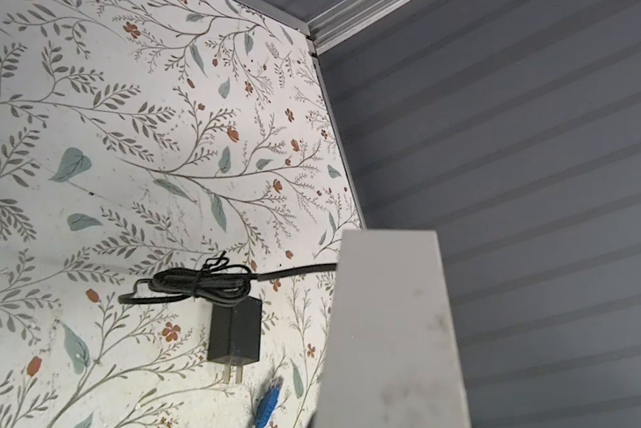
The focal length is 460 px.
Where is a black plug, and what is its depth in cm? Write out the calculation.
Pixel: (237, 320)
Opposite edges: (209, 337), (259, 340)
Size in the image = √((259 − 209)² + (340 − 337)²) = 50 px
True size ≈ 4.0 cm
Depth = focal length × true size ÷ size in the image = 460 × 4.0 ÷ 50 = 36.8 cm
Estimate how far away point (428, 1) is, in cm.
71.1
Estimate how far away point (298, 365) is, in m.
0.46
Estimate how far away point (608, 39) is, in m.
0.60
